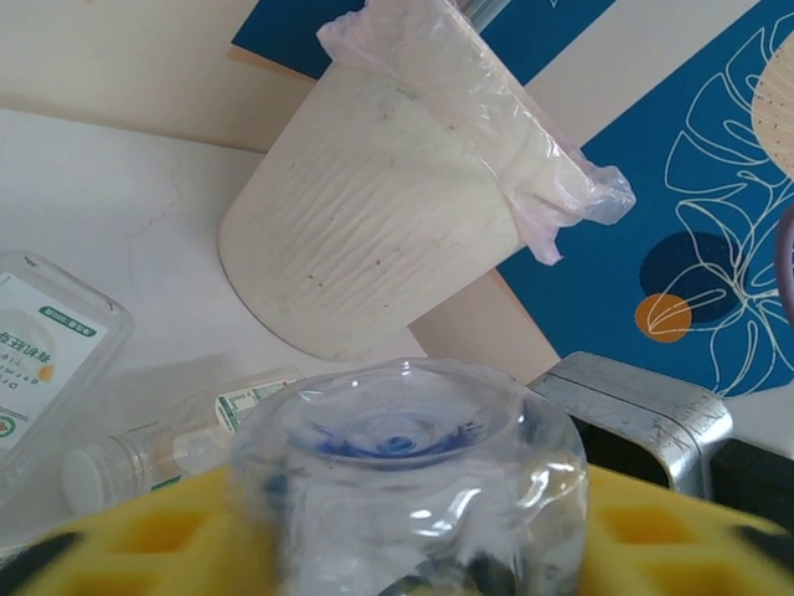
Would shoving the white-labelled bottle at (112, 471) leftward bring it closer to the middle of the picture?

no

Assuming x increases rightward, does the white label at (47, 340) have a larger x-coordinate than the image's centre pixel?

no

Suppose two copies of the white label at (47, 340) slid sideways at the same speed in opposite directions. Which way, right or left, is the one that exits the photo last going?

right

Turn this picture through a full turn: is the white-labelled bottle at (112, 471) then on the right or left of it?

left

